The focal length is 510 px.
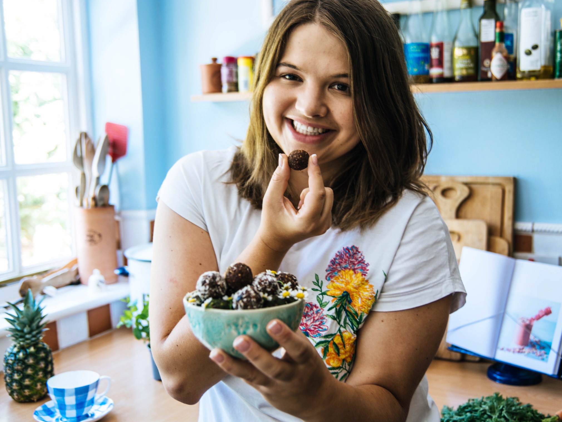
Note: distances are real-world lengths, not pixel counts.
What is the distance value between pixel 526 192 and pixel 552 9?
20.2 inches

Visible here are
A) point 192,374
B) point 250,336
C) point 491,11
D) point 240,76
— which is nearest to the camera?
point 250,336

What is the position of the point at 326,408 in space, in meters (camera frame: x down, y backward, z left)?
(0.23, -0.59, -0.05)

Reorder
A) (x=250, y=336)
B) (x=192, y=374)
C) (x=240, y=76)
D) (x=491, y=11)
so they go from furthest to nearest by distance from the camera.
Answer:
1. (x=240, y=76)
2. (x=491, y=11)
3. (x=192, y=374)
4. (x=250, y=336)

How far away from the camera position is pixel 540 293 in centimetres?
138

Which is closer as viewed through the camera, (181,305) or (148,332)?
(181,305)

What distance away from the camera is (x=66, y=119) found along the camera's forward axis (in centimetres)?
204

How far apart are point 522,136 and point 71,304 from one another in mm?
1525

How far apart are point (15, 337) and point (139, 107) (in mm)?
980

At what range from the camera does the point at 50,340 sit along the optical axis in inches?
64.9

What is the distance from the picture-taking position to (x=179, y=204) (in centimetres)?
86

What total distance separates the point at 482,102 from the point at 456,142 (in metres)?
0.14

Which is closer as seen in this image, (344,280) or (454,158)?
(344,280)

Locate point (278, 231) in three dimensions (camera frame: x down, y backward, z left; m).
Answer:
(0.03, -0.67, 0.00)

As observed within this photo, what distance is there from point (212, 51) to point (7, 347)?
1.24m

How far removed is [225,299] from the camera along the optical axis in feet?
1.68

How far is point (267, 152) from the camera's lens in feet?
3.11

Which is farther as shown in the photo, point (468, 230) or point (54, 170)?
point (54, 170)

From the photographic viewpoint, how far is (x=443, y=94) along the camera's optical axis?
1577mm

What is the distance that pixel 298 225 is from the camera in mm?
661

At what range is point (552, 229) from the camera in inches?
58.0

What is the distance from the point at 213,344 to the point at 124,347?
1319 millimetres

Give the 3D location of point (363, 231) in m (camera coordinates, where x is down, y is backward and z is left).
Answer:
(0.03, -0.87, -0.14)
